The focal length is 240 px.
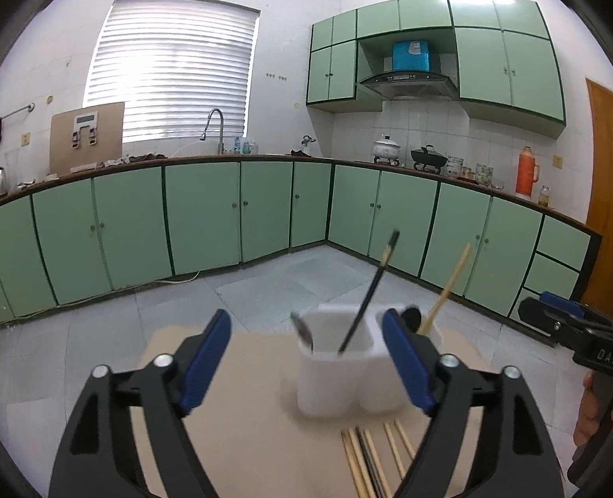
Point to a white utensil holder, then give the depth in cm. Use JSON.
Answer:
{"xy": [337, 383], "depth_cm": 20.9}

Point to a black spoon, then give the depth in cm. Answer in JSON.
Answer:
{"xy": [411, 317], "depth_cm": 24.9}

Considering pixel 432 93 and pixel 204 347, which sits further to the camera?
pixel 432 93

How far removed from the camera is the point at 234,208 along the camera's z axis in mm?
1501

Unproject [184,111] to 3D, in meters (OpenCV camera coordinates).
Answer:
(-0.960, -1.084, 1.498)

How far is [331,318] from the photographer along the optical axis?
252 millimetres

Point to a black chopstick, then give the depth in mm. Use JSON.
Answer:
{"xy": [370, 291], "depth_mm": 247}

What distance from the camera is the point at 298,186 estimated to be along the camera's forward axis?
1.826m

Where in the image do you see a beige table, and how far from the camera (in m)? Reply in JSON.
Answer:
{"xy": [247, 438], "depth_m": 0.201}

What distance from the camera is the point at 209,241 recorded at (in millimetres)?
1456

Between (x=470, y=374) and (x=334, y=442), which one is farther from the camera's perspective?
(x=334, y=442)

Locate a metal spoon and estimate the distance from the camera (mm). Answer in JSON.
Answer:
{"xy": [303, 332], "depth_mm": 218}

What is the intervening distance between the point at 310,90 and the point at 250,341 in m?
2.504

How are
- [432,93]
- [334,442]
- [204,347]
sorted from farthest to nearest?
[432,93] → [334,442] → [204,347]

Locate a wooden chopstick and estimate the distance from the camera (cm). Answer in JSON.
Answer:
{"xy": [449, 289], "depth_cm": 23.7}

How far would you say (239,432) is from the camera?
0.208m

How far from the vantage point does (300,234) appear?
2.012m

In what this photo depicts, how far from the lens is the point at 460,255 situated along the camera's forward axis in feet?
4.338

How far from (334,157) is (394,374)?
2722mm

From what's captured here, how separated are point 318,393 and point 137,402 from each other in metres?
0.200

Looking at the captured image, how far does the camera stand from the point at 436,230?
4.679 ft

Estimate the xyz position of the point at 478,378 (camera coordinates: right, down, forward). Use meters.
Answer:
(0.064, 0.048, 0.063)

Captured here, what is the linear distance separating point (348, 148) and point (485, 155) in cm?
147.6
